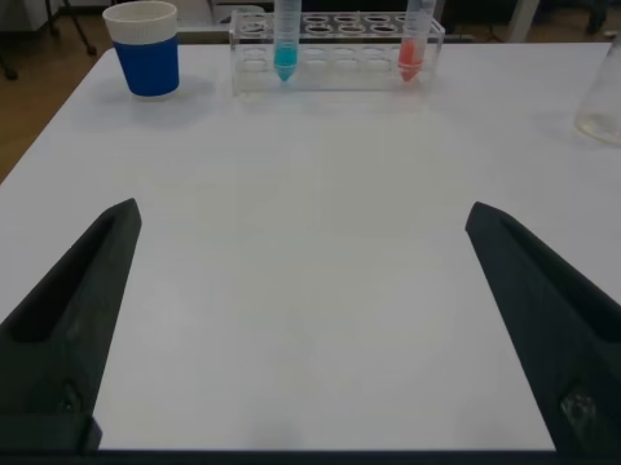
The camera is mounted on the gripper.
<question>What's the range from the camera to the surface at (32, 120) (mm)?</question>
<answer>Approximately 1803 mm.</answer>
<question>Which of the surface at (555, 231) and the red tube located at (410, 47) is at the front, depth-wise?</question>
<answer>Looks like the surface at (555, 231).</answer>
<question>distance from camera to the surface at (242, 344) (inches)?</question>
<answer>9.9 in from the camera.</answer>
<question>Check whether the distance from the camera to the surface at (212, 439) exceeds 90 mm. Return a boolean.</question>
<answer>true</answer>
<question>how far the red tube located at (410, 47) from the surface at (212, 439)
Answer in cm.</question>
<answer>~44.3 cm</answer>
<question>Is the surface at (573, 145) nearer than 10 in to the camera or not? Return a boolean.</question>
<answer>false</answer>
